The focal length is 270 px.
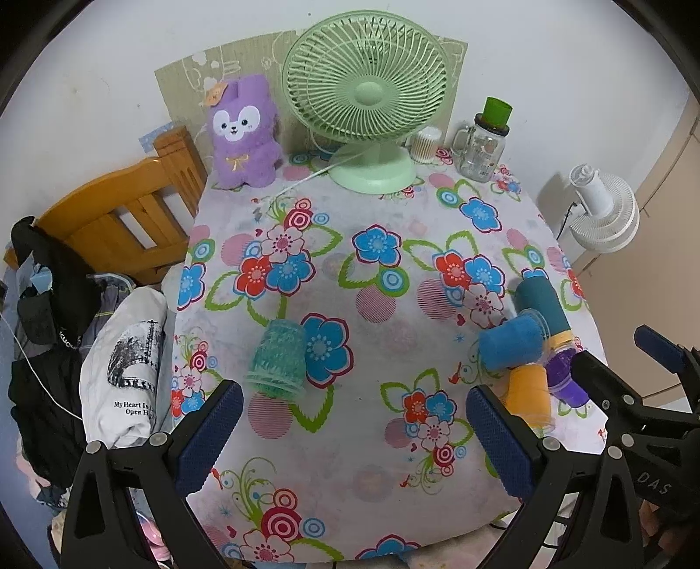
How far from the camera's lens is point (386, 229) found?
419 millimetres

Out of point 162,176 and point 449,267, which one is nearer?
point 449,267

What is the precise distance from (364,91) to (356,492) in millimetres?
469

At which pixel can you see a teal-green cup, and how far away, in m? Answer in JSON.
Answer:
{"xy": [276, 357], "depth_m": 0.265}

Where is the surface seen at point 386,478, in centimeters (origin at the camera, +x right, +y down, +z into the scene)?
(4.0, 20.2, 26.7)

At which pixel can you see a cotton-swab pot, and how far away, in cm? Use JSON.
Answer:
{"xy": [421, 144], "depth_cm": 46.5}

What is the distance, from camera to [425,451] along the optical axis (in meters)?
0.280

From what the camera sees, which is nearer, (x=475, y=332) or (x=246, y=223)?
(x=475, y=332)

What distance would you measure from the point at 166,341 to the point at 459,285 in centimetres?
59.3

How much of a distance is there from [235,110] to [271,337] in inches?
15.46

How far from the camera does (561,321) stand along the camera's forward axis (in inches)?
11.49

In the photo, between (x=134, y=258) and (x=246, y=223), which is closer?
(x=246, y=223)

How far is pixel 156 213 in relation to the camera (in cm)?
51.2

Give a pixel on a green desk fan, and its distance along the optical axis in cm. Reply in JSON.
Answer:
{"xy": [365, 109], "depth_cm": 27.0}

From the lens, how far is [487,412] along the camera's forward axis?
0.089 metres

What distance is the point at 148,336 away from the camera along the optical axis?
44.8cm

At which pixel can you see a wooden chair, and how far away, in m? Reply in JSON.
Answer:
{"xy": [149, 214], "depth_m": 0.507}

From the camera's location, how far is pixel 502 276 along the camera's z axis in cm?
38.5

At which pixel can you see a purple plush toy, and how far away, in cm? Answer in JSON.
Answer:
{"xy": [244, 130], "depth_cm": 36.4}

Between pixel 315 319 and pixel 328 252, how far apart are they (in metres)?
0.109

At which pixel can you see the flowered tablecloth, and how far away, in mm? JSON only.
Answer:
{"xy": [376, 271], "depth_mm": 382}

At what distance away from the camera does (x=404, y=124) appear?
30.0 cm

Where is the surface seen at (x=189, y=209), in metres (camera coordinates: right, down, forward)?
(-0.388, -0.227, 0.526)
